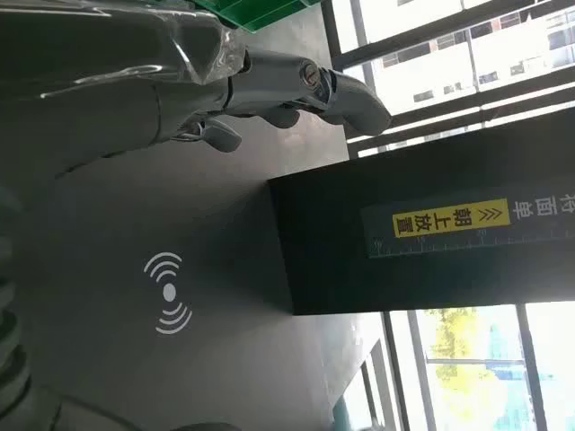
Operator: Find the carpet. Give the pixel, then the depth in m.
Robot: no carpet visible
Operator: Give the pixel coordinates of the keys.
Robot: not found
Operator: From the camera, how far is pixel (490, 238)? (in m) No need to be exact.
Robot: approximately 0.32 m
Operator: Point to the yellow label.
Robot: (444, 220)
Operator: What is the depth value of pixel (558, 263)? (in m) No need to be exact.
Robot: approximately 0.30 m
